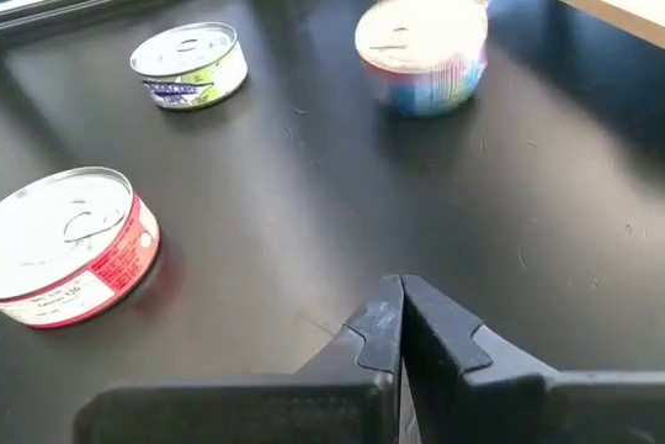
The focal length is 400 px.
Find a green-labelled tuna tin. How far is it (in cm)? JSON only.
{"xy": [189, 63], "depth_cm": 30.9}
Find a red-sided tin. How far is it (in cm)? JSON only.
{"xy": [62, 246], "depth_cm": 19.5}
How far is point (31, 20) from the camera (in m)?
0.469
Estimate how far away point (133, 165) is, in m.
0.287
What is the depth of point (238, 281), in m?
0.209
